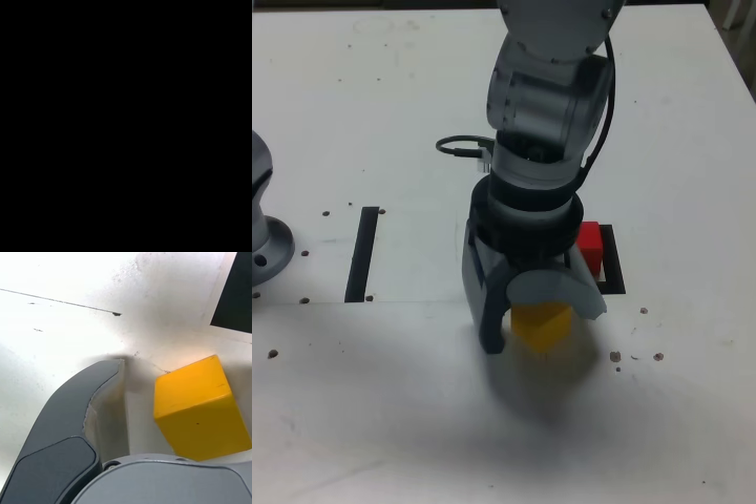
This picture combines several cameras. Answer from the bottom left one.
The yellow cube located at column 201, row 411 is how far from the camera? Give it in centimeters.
Looks like 11.4 centimeters.

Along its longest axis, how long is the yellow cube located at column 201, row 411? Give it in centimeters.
Somewhere around 5.5 centimeters.

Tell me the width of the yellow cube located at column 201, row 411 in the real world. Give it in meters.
Roughly 0.039 meters.

